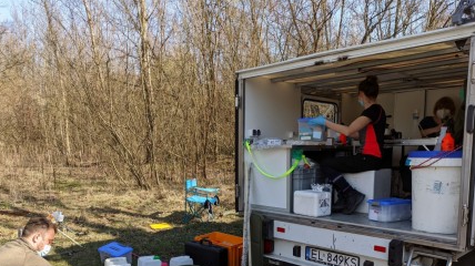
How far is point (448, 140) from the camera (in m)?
3.135
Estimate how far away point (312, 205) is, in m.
3.918
